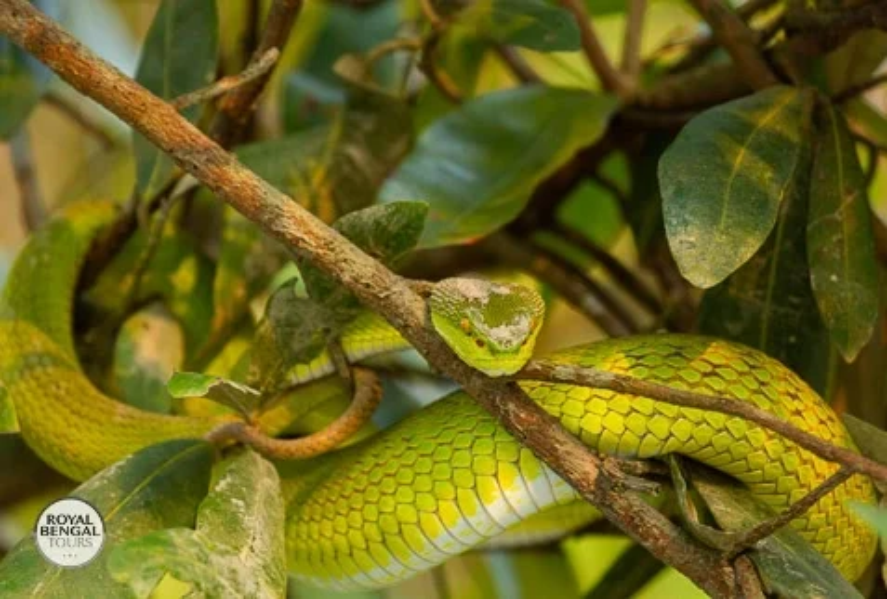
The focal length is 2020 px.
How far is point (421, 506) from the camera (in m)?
0.548
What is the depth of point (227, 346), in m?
0.659
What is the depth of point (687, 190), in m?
0.532
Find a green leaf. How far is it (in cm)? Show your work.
Location: (841, 237)
Edges: (830, 105), (852, 359)
Apparent size = sqrt((852 - 830)^2 + (359 - 105)^2) = 255 px
Actual size: about 7.2 cm
Distance = focal length * actual size / apparent size = 2020 * 7.2 / 255 = 57.0 cm
